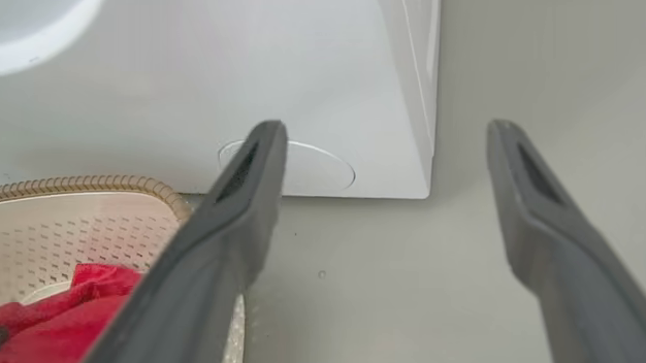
<question>In this picture, how far from the camera is pixel (355, 226)?</question>
<answer>49.0 cm</answer>
<question>camera to pixel (143, 334) distance pls</question>
<answer>7.1 cm</answer>
<question>Can you tell me which is farther away, pixel (123, 182) or pixel (313, 93)?</question>
<answer>pixel (123, 182)</answer>
<question>Work out which of pixel (491, 86) and pixel (344, 65) is closer to the camera.</question>
<answer>pixel (344, 65)</answer>
